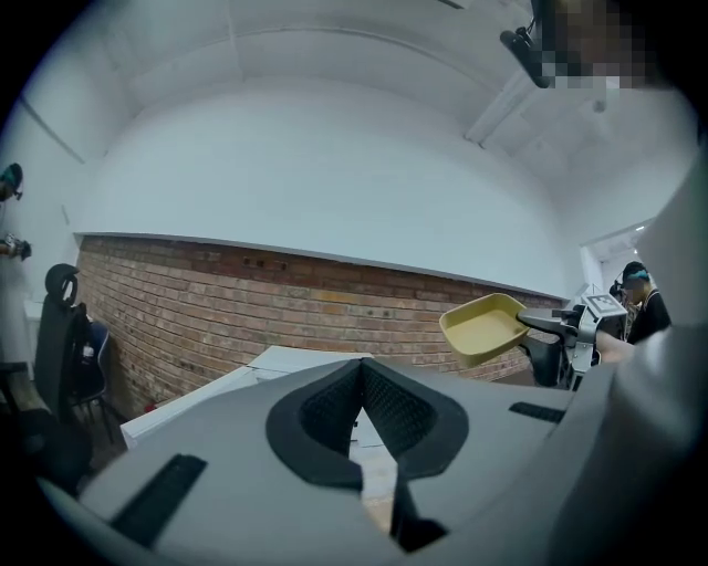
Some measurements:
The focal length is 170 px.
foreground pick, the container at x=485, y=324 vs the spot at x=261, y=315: the container at x=485, y=324
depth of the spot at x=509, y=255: 939mm
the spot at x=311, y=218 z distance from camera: 712mm
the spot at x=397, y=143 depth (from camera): 889mm
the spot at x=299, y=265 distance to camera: 815mm
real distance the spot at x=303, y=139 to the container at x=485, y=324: 1184mm
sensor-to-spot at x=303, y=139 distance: 769mm
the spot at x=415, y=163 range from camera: 884mm
